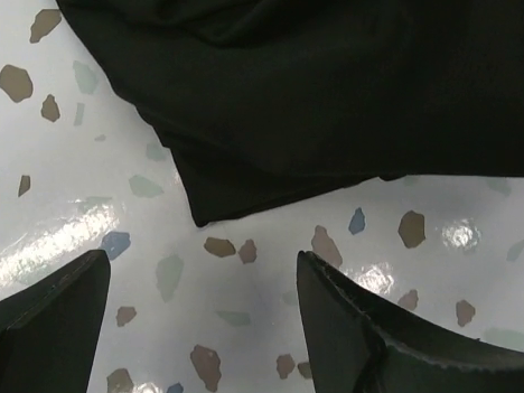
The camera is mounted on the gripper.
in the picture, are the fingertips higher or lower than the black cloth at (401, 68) lower
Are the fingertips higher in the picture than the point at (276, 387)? yes
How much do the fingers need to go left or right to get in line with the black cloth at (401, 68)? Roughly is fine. right 0.06m
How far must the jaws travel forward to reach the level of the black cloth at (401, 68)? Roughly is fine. approx. 0.03m
